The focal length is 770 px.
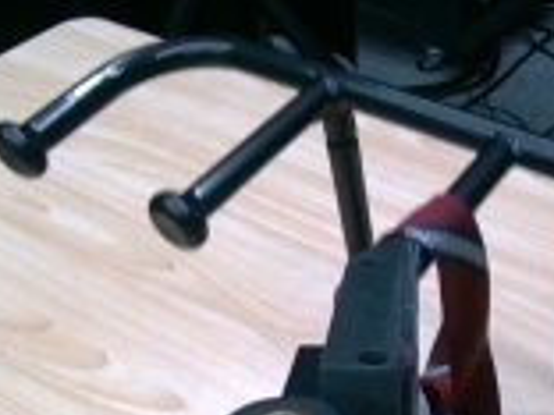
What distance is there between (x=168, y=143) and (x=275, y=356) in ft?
0.638

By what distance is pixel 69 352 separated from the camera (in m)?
0.386

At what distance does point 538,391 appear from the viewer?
0.318 metres

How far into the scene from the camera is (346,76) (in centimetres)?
17.4

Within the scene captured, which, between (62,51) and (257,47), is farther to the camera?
(62,51)

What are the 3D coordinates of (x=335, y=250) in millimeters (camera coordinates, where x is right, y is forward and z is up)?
(32, 409, -23)

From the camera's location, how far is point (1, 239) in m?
0.461

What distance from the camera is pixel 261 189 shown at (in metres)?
0.460

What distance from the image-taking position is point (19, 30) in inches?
55.80

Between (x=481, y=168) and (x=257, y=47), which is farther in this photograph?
(x=257, y=47)

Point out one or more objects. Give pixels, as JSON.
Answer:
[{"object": "dark red striped tie", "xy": [459, 388]}]

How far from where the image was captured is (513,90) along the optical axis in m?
1.626

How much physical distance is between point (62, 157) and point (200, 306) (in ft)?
0.563

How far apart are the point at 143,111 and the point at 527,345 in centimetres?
31.1

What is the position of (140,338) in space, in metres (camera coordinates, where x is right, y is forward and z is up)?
(-0.063, 0.385, -0.064)

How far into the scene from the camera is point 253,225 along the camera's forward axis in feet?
1.433

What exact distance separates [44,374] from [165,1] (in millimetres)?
1352
